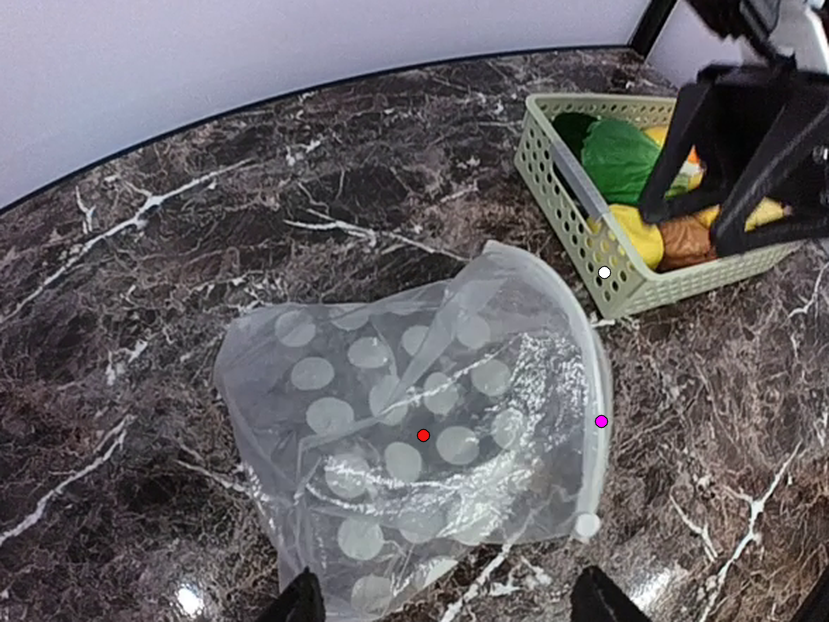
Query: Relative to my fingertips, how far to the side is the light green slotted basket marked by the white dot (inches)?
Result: 5.1 in to the right.
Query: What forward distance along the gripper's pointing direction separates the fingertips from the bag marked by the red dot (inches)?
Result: 7.5 in.
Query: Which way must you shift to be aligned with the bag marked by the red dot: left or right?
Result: Left.
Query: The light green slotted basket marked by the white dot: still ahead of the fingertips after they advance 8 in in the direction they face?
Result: Yes.
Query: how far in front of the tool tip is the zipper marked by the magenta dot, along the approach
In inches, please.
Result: 6.8 in.
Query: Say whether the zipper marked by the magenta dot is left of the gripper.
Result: No.
